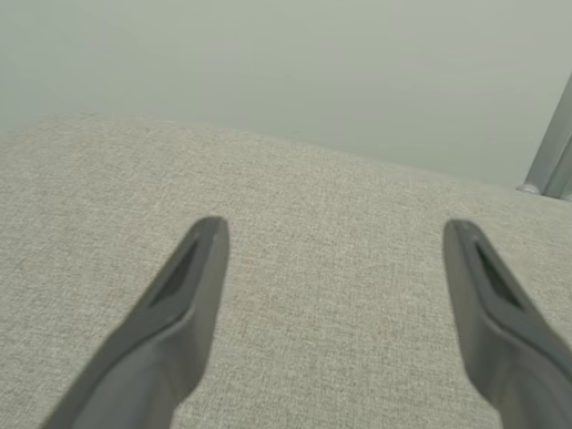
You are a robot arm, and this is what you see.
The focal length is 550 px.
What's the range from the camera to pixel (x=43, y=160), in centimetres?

About 38.4 cm.

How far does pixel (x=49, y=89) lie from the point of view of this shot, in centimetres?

About 81.0 cm.

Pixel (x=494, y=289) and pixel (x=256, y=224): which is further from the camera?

Pixel (x=256, y=224).

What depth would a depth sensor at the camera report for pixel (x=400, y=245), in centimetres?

About 33.0 cm.

